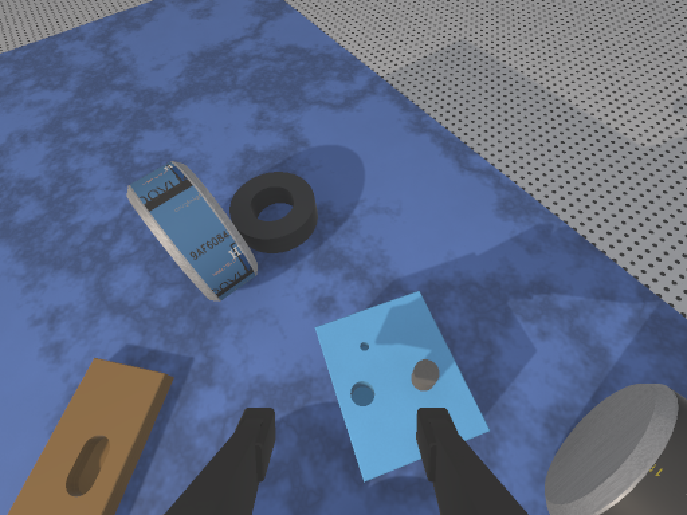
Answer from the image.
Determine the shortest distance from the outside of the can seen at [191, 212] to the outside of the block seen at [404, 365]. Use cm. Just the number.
5.5

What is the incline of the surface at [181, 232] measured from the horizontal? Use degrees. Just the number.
36

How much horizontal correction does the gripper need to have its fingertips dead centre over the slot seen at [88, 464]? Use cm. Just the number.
14.0

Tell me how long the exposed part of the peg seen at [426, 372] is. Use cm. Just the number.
1.4

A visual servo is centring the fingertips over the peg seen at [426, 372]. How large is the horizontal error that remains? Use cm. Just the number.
4.1

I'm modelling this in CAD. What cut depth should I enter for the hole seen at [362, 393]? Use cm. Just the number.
1.3

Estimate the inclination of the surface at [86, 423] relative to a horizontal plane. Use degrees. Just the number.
0

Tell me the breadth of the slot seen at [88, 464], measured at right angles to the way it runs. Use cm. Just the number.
1.6

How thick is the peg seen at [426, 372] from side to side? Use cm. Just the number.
1.1

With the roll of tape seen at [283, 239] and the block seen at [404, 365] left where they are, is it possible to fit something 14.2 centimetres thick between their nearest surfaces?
no

